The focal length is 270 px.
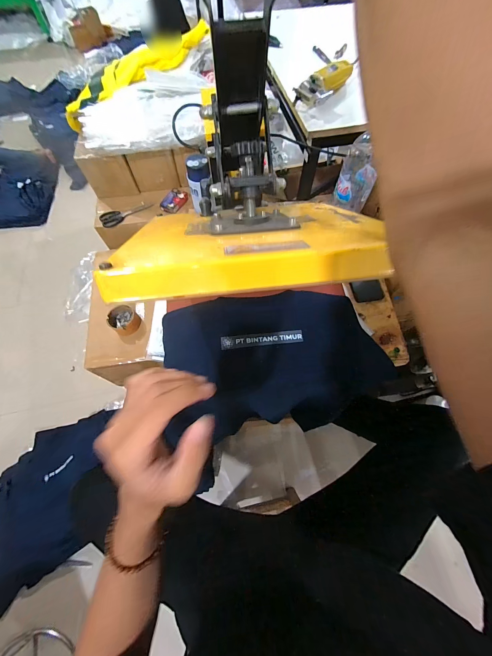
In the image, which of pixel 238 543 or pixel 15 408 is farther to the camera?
pixel 15 408

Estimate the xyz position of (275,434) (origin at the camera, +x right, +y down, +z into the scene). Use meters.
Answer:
(0.124, 0.455, 1.134)

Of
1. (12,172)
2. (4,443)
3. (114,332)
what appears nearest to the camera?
(114,332)

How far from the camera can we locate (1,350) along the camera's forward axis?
1.422m

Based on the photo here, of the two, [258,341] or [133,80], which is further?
[133,80]

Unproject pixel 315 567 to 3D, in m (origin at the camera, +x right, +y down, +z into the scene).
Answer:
(0.140, 0.480, 0.534)

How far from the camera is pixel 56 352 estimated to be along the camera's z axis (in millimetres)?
1406

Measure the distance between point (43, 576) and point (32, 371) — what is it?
88.4 cm

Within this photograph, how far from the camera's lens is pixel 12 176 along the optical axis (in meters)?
1.741

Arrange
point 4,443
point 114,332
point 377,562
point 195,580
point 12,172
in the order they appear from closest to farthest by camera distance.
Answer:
1. point 377,562
2. point 195,580
3. point 114,332
4. point 4,443
5. point 12,172

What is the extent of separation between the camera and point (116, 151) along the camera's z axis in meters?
0.792

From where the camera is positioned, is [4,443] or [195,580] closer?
[195,580]

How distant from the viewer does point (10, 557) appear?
102.6cm

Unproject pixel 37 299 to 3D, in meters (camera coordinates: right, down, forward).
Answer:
(-1.264, -0.174, 1.609)

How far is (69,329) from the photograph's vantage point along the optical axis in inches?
54.96

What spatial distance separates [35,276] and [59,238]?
1.002 feet

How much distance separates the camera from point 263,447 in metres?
1.130

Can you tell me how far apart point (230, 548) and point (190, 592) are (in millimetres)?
106

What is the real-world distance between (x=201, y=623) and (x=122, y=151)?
1.176 meters

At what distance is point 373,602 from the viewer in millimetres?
465

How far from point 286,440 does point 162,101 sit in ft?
4.219

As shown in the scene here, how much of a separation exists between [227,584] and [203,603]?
0.056 meters

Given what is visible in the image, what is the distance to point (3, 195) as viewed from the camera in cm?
171.3
